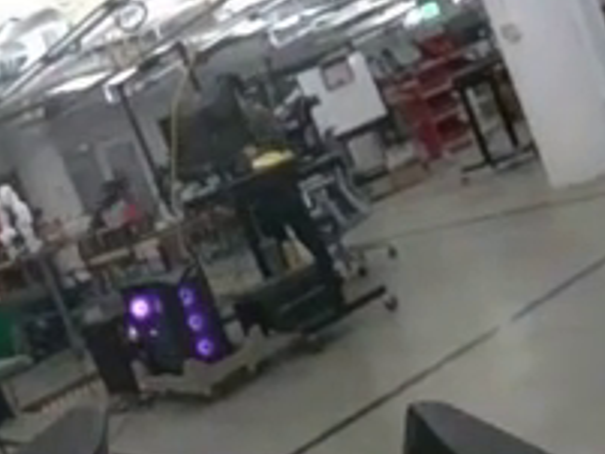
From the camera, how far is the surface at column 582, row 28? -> 542.2 cm
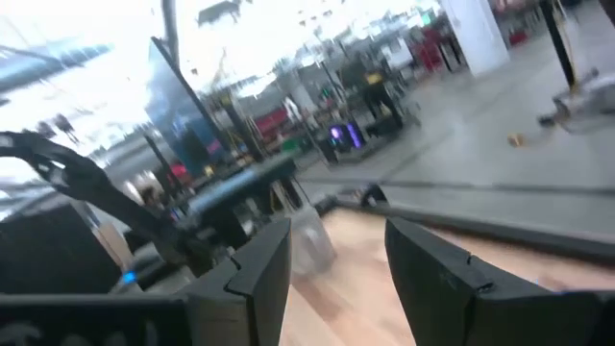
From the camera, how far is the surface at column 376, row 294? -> 43.4 cm
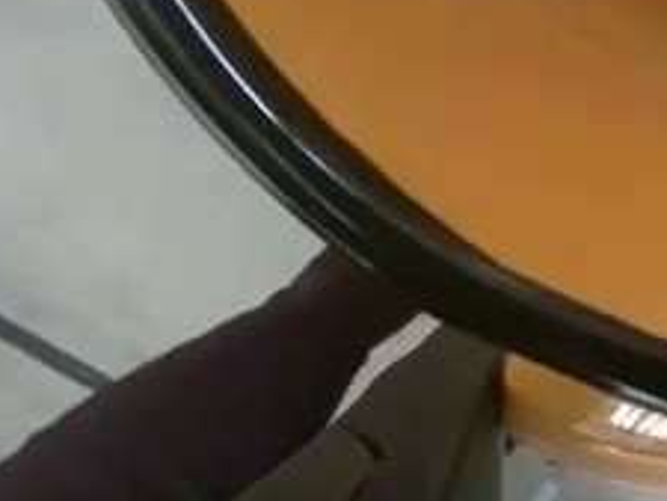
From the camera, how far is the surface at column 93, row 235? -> 189.8 cm
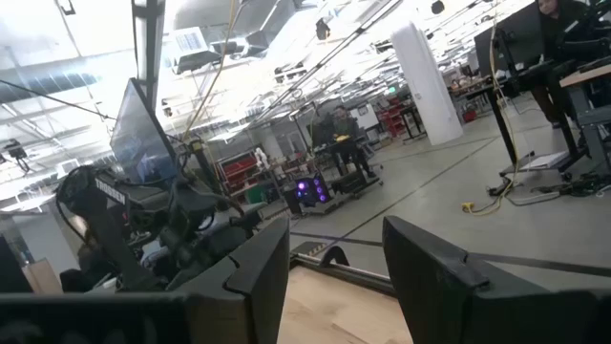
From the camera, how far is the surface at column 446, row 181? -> 390.6 cm
